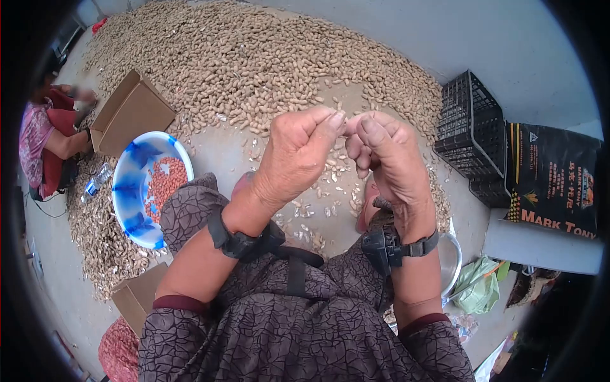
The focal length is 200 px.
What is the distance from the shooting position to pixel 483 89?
1.838ft

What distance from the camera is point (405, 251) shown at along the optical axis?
0.216m

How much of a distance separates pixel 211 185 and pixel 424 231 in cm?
40.0

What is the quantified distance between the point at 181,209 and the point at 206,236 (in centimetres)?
6.5

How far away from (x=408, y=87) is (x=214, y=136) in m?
0.858

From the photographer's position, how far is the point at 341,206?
0.684 metres

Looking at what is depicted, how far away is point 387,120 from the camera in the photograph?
19.1cm

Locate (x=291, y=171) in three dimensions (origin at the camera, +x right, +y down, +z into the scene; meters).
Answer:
(-0.018, -0.016, 0.164)

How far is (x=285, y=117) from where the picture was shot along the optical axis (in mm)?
159

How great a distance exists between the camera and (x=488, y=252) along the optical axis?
704 millimetres

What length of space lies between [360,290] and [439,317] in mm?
170

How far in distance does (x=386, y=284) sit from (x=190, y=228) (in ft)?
1.015

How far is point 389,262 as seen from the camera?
216 mm

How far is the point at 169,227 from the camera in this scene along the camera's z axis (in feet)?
0.640

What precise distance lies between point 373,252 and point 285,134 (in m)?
0.164

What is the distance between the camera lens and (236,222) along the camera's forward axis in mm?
175

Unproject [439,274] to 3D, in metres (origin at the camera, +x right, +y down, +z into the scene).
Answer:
(0.192, 0.125, 0.229)

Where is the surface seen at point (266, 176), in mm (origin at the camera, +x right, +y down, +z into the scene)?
(-41, -13, 171)
